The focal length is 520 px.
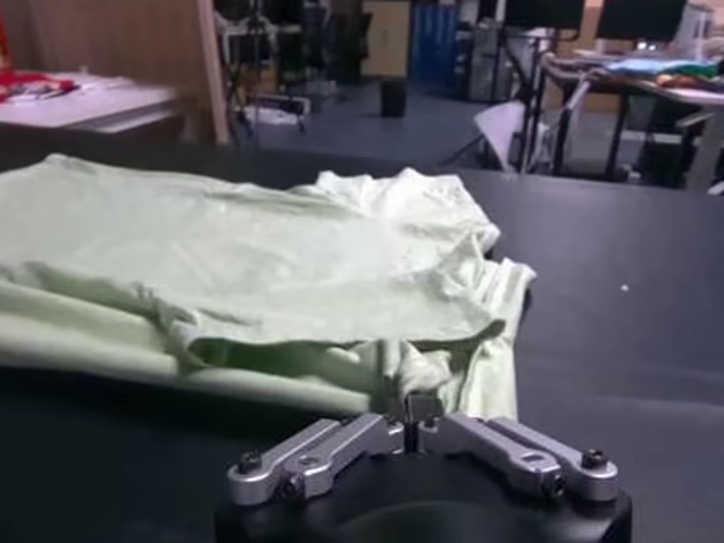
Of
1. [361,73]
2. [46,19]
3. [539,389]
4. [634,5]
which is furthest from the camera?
[361,73]

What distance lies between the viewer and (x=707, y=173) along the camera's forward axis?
1.488m

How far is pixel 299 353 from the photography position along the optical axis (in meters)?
0.264

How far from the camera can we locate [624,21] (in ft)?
11.029

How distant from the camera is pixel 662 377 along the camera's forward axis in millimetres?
285

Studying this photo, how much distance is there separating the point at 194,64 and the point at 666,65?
1.442 m

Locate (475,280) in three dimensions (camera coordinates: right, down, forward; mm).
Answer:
(74, 6, 338)

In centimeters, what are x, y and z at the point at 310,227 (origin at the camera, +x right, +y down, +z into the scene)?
(-4.2, -3.5, 43.0)

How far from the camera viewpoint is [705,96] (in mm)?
1297

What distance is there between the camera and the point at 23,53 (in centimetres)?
157.2

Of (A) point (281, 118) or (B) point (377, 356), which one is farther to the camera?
(A) point (281, 118)

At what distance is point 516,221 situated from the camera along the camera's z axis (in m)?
0.492

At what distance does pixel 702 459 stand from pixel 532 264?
0.204m

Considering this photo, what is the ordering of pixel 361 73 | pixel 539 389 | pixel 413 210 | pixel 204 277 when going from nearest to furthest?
pixel 539 389, pixel 204 277, pixel 413 210, pixel 361 73

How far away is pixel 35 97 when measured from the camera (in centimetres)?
103.6

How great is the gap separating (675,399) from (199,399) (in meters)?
0.249

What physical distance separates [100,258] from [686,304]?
0.411m

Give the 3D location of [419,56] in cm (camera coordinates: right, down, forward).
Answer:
(83.8, -308.4, 751.6)

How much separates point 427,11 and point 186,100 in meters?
6.889

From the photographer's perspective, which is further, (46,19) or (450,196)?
(46,19)

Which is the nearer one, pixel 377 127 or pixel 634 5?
pixel 634 5

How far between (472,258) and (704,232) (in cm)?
26.9

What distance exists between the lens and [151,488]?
0.222 metres
